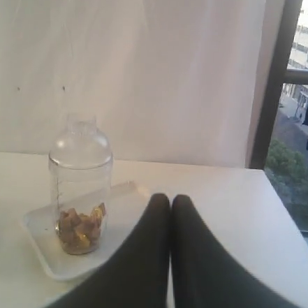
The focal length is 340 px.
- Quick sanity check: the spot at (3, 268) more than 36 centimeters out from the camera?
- yes
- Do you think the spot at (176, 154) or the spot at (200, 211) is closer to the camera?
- the spot at (200, 211)
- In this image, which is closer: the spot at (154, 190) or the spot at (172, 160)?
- the spot at (154, 190)
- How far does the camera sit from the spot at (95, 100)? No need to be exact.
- 76 centimeters
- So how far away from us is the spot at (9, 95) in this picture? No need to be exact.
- 77 centimeters
